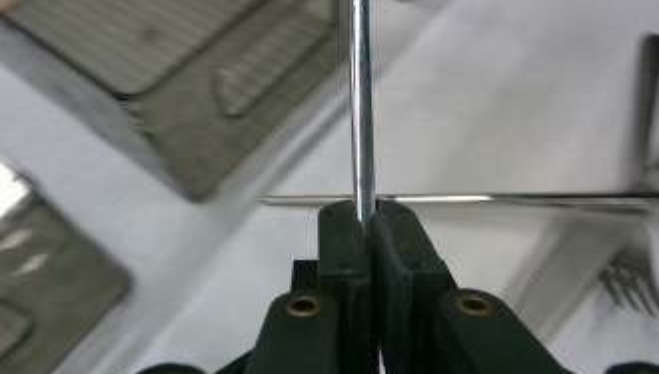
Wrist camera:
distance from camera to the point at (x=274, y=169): 23.0 cm
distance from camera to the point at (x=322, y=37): 23.4 cm
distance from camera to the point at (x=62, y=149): 24.9 cm
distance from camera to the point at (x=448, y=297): 7.2 cm
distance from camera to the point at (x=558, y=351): 16.9 cm
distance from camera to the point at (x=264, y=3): 18.3 cm
